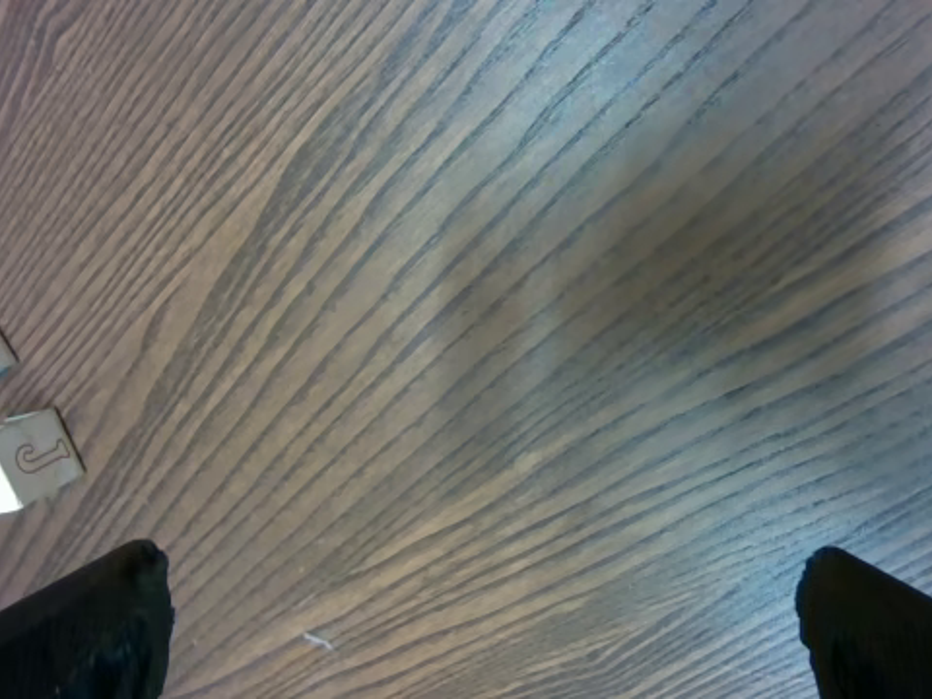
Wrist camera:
Tell me the sideways distance I'd have to cover to line up with the lettered cube located at (6, 466). Left by 184 millimeters
tcp to the lettered cube located at (6, 466) along the approach axis, how far 120 millimeters
